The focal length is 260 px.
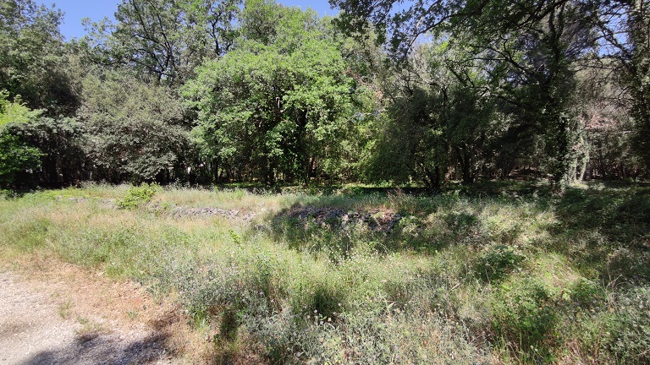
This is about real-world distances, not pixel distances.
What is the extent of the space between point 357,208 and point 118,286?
6701 millimetres

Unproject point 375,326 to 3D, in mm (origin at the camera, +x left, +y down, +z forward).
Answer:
(-569, 1631, 2992)

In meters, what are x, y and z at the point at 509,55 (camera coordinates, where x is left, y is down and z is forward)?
(-9.63, -6.63, 13.78)

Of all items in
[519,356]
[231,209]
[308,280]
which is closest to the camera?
[519,356]

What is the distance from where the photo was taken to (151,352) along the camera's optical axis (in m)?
3.38

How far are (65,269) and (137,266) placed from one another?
72.5 inches

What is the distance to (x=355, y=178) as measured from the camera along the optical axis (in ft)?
76.3

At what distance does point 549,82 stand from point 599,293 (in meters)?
13.0

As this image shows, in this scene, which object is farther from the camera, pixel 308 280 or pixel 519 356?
pixel 308 280

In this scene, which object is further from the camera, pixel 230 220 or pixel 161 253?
pixel 230 220

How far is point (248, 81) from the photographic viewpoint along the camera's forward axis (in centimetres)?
1591

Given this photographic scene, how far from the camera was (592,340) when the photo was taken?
2631 mm

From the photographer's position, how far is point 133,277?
5215mm

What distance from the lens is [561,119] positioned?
40.3 feet

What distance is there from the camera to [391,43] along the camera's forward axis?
22.4 feet

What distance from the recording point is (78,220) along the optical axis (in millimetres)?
8516

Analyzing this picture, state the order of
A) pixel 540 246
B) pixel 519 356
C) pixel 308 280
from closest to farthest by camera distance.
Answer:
pixel 519 356
pixel 308 280
pixel 540 246

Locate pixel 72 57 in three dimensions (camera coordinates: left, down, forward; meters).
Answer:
(20.84, -10.30, 21.83)

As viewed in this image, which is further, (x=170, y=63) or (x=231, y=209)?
(x=170, y=63)

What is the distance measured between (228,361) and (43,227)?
28.2 ft

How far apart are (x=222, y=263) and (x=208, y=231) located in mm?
3048

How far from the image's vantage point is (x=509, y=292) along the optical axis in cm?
371

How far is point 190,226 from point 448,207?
8360 mm
